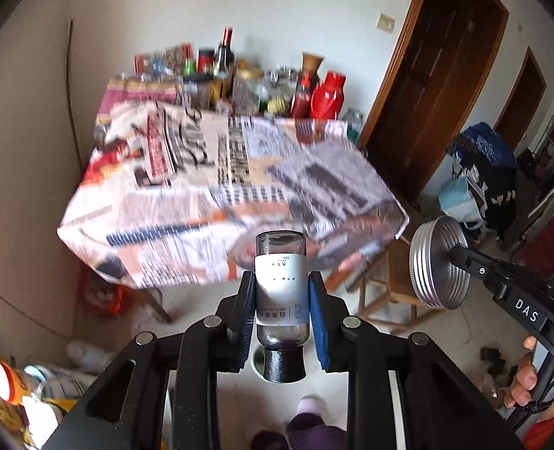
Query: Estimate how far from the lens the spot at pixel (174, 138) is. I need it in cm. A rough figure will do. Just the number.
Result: 54
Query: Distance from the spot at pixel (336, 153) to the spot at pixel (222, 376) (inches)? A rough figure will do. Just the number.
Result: 38
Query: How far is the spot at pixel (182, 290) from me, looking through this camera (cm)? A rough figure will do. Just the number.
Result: 101
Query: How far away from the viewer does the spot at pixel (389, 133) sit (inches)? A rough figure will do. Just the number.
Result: 72
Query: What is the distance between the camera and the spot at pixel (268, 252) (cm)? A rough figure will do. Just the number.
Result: 11
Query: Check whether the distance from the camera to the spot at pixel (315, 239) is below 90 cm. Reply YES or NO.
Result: YES
